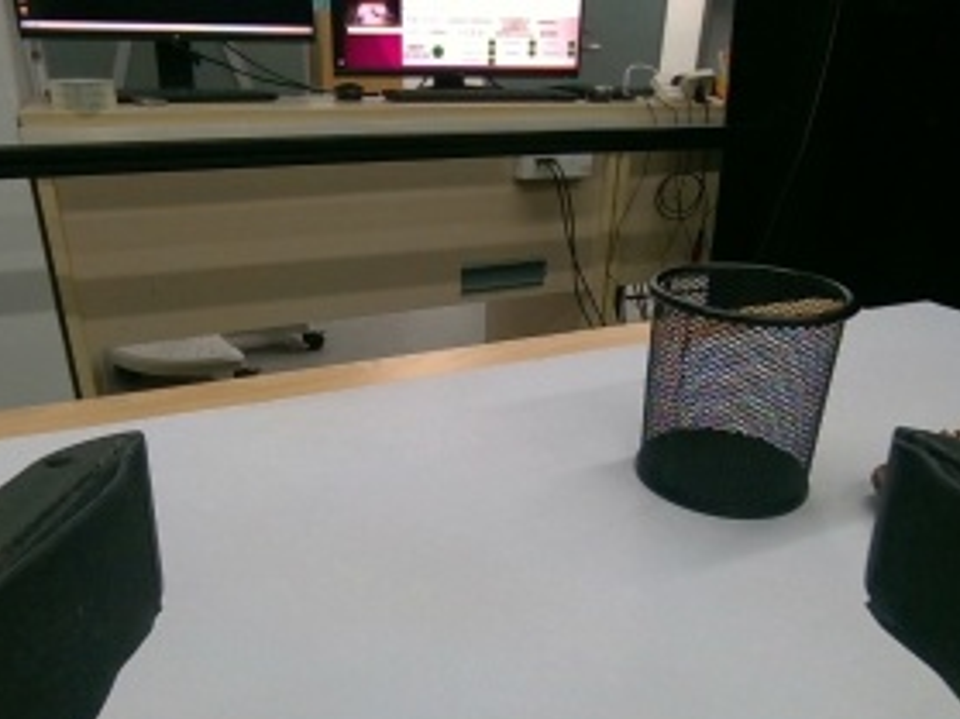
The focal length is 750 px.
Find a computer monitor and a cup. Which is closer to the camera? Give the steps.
Computer monitor: pixel (442, 43), depth ≈ 172.4 cm
Cup: pixel (748, 328), depth ≈ 30.5 cm
Comparison: 30.5 < 172.4
Closer to the camera: cup
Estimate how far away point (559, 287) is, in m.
1.754
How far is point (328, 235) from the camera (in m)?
1.493
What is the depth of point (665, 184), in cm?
174.2
